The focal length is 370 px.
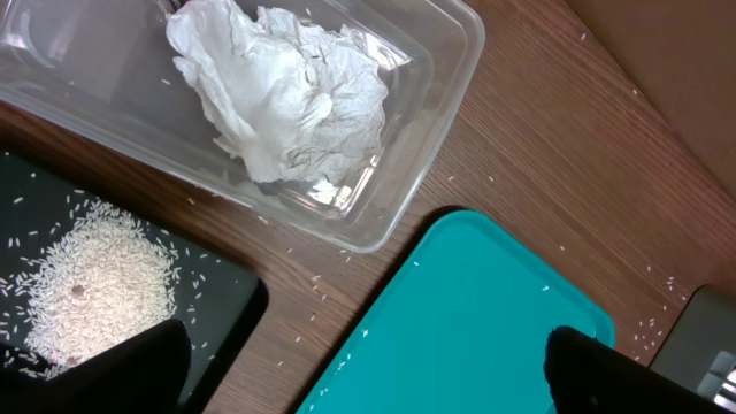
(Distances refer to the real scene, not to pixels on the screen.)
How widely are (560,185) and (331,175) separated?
26.3cm

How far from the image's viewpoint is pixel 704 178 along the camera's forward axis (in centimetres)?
47.4

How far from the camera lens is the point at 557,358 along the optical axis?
9.1 centimetres

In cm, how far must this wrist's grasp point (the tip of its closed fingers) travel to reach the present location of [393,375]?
34.0

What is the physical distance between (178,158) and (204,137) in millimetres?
28

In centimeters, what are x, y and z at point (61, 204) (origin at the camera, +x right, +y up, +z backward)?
(-24.7, 0.3, -29.6)

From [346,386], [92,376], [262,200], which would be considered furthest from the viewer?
[346,386]

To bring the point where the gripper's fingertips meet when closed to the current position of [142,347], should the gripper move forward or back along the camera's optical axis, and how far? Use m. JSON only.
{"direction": "back", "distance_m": 0.019}

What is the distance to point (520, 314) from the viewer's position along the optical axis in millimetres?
431

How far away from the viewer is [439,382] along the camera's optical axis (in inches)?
16.43

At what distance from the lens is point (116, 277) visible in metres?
0.315

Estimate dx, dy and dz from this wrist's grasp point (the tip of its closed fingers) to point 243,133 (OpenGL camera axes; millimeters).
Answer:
(-93, 89, -181)

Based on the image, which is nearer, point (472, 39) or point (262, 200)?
point (472, 39)

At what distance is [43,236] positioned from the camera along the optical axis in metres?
0.296

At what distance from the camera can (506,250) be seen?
409mm

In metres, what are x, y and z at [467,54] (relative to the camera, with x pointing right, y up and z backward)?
(0.068, 0.107, -0.260)

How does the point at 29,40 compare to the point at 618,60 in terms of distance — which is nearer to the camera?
the point at 29,40

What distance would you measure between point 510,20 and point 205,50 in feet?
0.952

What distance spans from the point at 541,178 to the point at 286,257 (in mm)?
285

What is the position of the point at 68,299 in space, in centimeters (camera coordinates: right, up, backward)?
(-25.1, -7.6, -30.8)

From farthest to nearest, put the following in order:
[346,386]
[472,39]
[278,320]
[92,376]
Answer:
[346,386] → [278,320] → [472,39] → [92,376]

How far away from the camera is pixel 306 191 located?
34.0 cm

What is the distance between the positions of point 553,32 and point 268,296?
1.280ft

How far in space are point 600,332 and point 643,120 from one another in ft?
0.860

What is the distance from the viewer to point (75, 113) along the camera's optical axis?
285 millimetres

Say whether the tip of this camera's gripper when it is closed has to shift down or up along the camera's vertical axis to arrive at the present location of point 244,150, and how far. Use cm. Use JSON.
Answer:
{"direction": "up", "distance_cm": 7.8}

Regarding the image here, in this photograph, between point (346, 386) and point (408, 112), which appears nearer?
point (408, 112)
